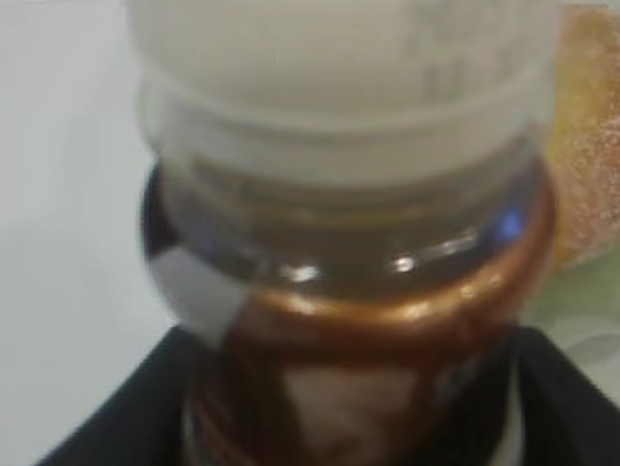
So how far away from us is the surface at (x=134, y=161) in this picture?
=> Roughly 33.0 cm from the viewpoint.
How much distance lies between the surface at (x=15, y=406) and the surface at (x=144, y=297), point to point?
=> They're about 5.2 cm apart.
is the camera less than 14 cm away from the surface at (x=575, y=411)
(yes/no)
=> yes
